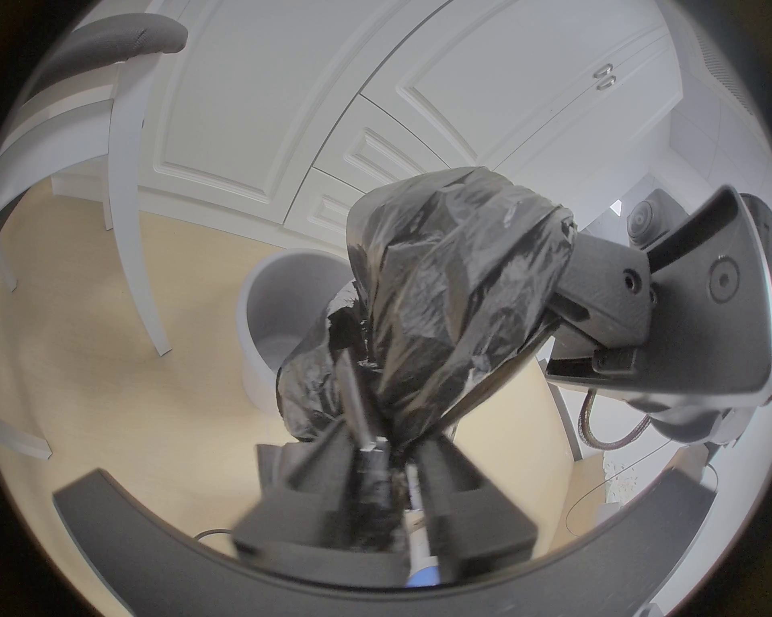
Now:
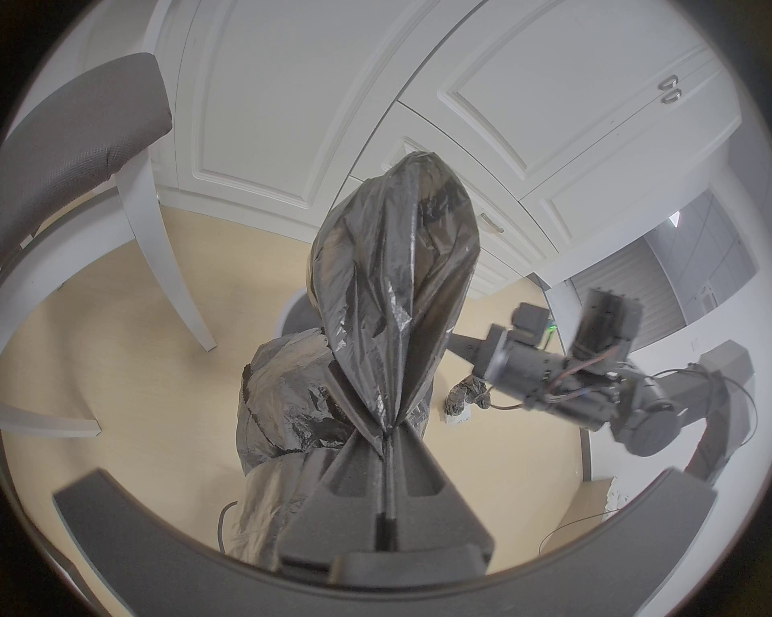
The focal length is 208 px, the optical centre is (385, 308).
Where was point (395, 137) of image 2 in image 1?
[356, 129]
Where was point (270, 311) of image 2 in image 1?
[229, 311]
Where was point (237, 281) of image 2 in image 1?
[193, 280]
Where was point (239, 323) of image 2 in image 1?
[195, 325]
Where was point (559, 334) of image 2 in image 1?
hidden
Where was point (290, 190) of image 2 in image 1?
[250, 183]
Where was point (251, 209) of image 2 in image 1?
[208, 206]
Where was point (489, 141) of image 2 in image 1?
[442, 132]
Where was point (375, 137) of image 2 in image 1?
[337, 129]
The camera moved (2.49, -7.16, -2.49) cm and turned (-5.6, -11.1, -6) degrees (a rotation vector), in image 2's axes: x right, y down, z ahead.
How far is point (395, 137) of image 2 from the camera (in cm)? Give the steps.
Match in image 1: (356, 129)
Lens distortion: too large to triangulate
Depth by eye ≈ 33.2 cm
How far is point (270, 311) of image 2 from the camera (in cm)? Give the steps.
Match in image 1: (229, 311)
Lens distortion: too large to triangulate
Depth by eye ≈ 45.9 cm
